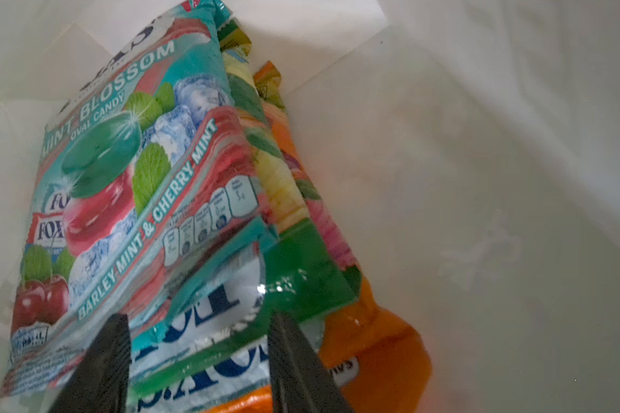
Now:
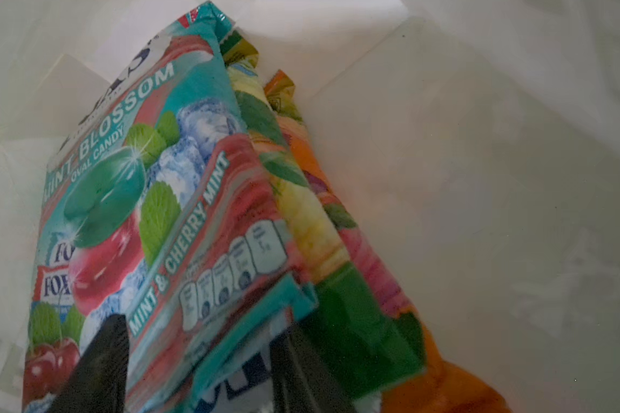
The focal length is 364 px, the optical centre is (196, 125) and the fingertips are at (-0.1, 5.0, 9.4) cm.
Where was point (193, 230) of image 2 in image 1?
[180, 185]
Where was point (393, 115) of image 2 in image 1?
[364, 110]
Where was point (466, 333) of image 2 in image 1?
[401, 290]
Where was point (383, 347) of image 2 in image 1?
[326, 281]
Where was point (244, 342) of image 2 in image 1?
[217, 270]
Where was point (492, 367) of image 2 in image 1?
[415, 313]
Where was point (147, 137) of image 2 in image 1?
[145, 104]
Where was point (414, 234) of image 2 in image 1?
[370, 210]
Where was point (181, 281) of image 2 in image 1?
[166, 227]
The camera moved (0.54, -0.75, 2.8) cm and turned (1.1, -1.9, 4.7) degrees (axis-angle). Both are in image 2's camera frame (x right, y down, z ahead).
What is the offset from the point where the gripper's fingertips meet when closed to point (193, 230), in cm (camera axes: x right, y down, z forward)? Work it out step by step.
In image 1: (180, 185)
Lens distortion: small
Corrected for the turn = (180, 185) rotated by (-1.1, 1.9, -4.7) degrees = (197, 193)
Disparity in y = 193 - 230 = -37 px
Pixels from centre = 193 - 125 = 68 px
Depth = (focal length · move down - pixels from centre · move ahead) / disparity = (364 · (-0.75) - 68 · 2.8) / (-37) = (-273 - 190.4) / (-37) = -463.4 / (-37) = 12.5 cm
Right of the camera ≈ -0.1 cm
Down from the camera ≈ 3.4 cm
Offset = (right, down, depth) - fingertips = (-0.1, 3.4, 12.5) - (-0.1, 5.0, 9.4) = (0.0, -1.6, 3.1) cm
Is that point where the fingertips would close? no
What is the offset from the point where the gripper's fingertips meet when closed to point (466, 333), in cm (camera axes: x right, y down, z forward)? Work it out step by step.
In image 1: (401, 290)
Lens distortion: small
Corrected for the turn = (401, 290) rotated by (-1.1, 1.9, -4.7) degrees = (433, 284)
Disparity in y = 284 - 333 = -49 px
Pixels from centre = 284 - 125 = 159 px
Depth = (focal length · move down - pixels from centre · move ahead) / disparity = (364 · (-0.75) - 159 · 2.8) / (-49) = (-273 - 445.2) / (-49) = -718.2 / (-49) = 14.7 cm
Right of the camera ≈ 11.0 cm
Down from the camera ≈ 7.8 cm
Offset = (right, down, depth) - fingertips = (11.0, 7.8, 14.7) - (-0.1, 5.0, 9.4) = (11.1, 2.8, 5.3) cm
Is that point where the fingertips would close? no
